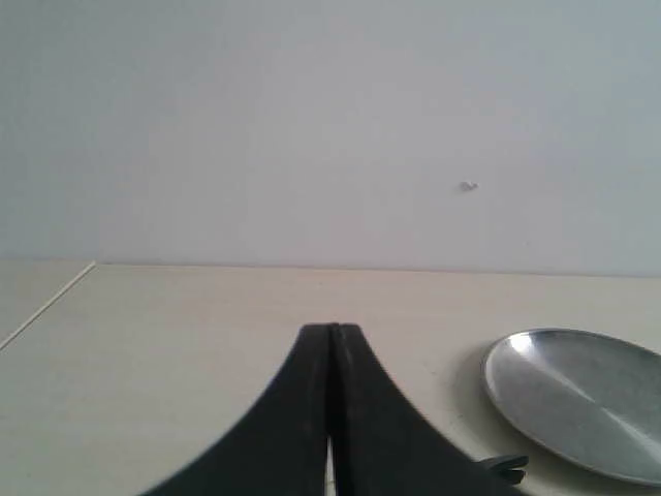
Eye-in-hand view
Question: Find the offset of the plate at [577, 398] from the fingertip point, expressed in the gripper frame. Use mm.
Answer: 215 mm right / 226 mm down / 265 mm forward

